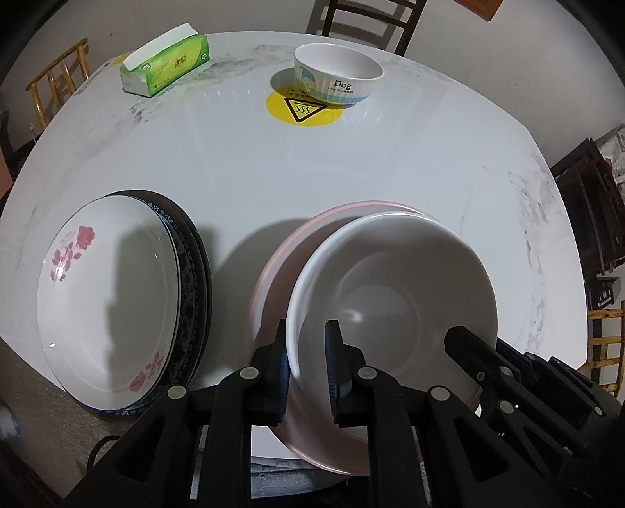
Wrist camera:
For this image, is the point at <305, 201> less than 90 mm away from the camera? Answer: no
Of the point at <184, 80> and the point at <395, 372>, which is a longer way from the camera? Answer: the point at <184, 80>
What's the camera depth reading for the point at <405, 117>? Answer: 283 mm
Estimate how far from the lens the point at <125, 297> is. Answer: 155 mm
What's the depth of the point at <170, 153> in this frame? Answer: 210 mm
